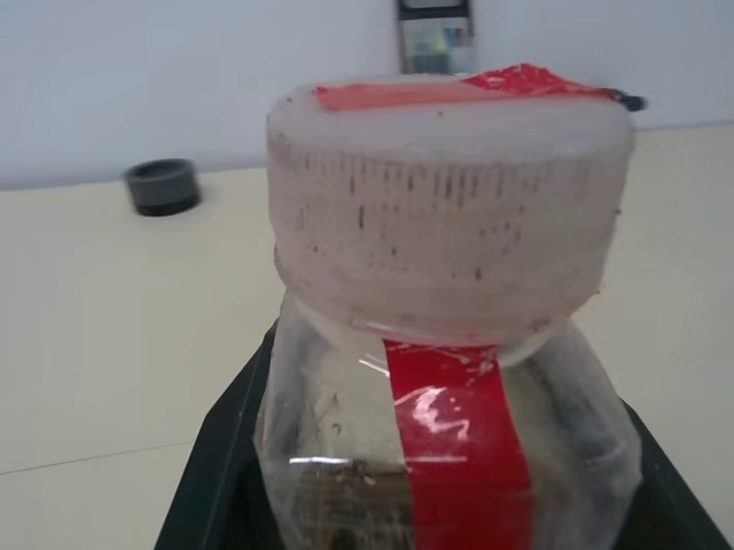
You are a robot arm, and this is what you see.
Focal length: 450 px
Input: What's the z-distance of the spot at x=224, y=468 from the camera? I need it in meters. Return JSON.
Output: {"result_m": 0.061}
Input: Which of the two, the spot at x=146, y=193 or the spot at x=658, y=503, is further from the camera? Return JSON.
Output: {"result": "spot at x=146, y=193"}
Input: how far is it the spot at x=146, y=193 to the spot at x=281, y=533
I need it in meters. Return JSON.
Output: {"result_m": 0.407}
Input: does the spot at x=471, y=68 exceed 0.3 meters in distance from the camera
Return JSON.
Output: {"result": true}
